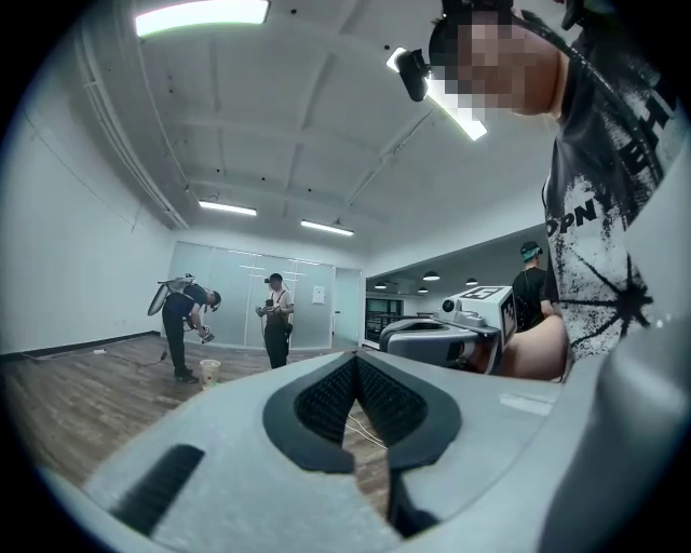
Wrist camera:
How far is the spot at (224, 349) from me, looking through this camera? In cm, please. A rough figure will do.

305 centimetres

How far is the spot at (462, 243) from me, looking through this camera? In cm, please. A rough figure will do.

276 centimetres

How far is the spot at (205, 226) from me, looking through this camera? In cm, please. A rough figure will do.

341 centimetres

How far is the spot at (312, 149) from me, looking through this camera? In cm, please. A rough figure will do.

256 centimetres

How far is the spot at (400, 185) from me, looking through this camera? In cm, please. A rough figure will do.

335 centimetres

